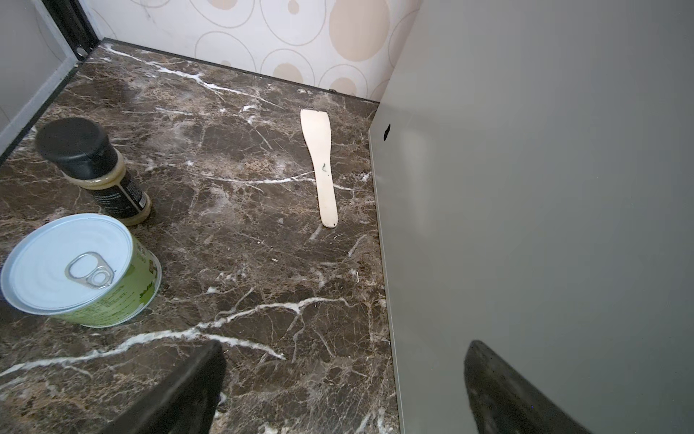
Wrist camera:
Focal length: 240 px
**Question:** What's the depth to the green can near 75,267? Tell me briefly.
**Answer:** The green can near 75,267 sits 18.6cm from the camera.

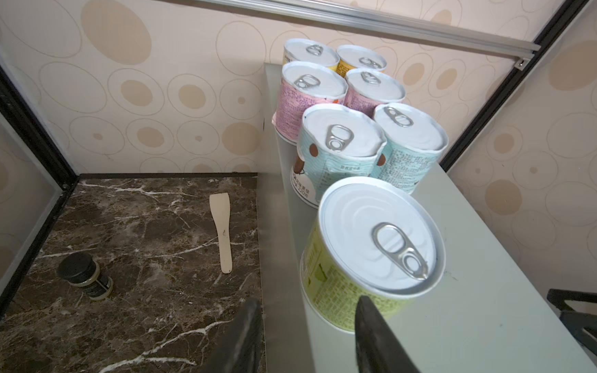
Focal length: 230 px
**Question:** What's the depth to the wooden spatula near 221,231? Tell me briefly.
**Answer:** The wooden spatula near 221,231 sits 56.8cm from the camera.

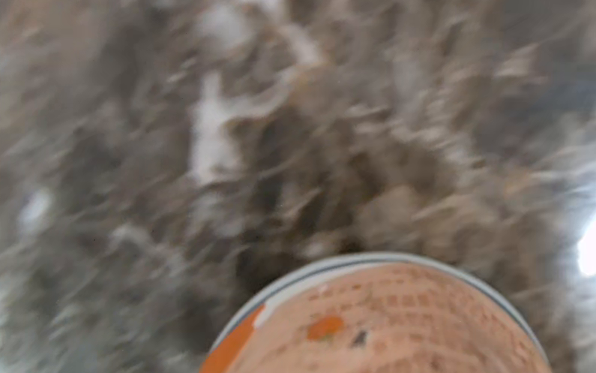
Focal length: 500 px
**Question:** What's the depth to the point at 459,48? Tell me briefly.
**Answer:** The point at 459,48 sits 8.7cm from the camera.

